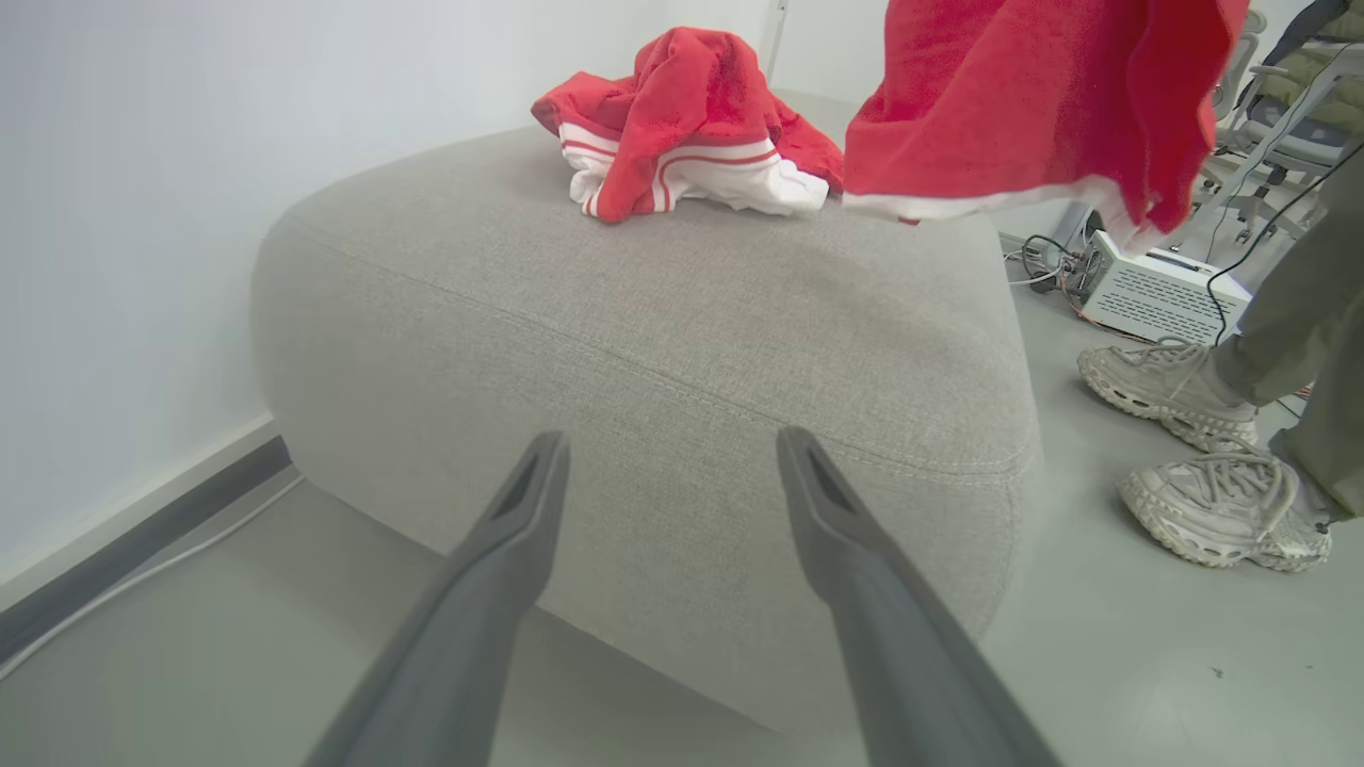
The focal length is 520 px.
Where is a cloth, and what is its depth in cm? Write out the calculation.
Pixel: (1039, 104)
Endpoints: (883, 83), (1213, 128)
Apparent size = √((1213 - 883)² + (128 - 83)²) = 333 px
Physical size ≈ 14.2 cm
Depth = focal length · physical size / apparent size = 520 · 14.2 / 333 = 22.2 cm
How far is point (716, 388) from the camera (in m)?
0.268
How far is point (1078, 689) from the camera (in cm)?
50.3
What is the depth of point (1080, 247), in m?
1.161
